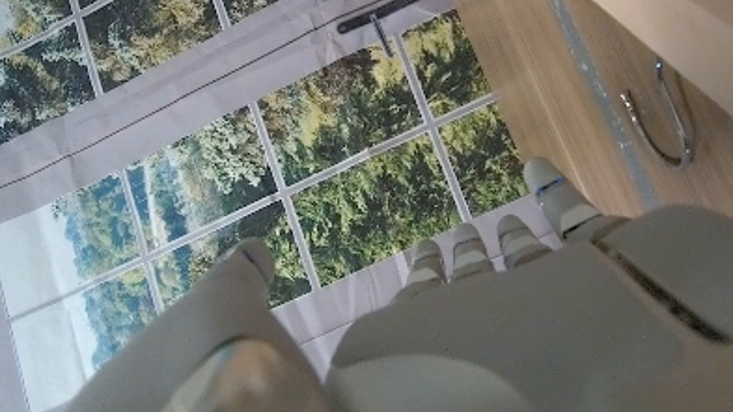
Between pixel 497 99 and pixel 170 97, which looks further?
pixel 170 97

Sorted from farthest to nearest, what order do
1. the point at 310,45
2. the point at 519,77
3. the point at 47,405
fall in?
the point at 47,405 > the point at 310,45 > the point at 519,77

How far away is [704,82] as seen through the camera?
0.115 meters

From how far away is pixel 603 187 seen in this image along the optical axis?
27.0 centimetres

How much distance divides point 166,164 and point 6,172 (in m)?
0.238

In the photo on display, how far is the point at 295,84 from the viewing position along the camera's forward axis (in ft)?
1.730

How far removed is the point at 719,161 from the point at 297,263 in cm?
44.4

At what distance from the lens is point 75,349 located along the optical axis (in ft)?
1.893

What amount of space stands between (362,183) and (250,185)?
0.474ft

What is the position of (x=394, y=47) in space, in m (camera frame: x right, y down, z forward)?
(0.036, -0.184, 0.507)

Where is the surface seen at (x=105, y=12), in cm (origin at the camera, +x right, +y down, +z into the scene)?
(-36.3, -25.1, 58.6)

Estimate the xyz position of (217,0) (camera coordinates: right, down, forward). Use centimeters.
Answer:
(-19.9, -25.4, 55.1)

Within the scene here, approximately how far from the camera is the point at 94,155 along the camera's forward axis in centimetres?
58.3

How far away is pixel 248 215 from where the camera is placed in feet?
1.769

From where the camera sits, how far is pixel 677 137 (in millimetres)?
167

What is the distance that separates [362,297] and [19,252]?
0.471 metres

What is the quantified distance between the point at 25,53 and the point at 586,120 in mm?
737

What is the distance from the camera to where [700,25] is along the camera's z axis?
10.4 centimetres

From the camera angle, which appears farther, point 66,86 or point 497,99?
point 66,86

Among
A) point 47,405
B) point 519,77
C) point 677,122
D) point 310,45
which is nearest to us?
point 677,122

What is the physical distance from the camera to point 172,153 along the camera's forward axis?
56.1cm

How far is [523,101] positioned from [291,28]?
0.313m

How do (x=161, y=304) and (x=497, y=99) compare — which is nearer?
(x=497, y=99)
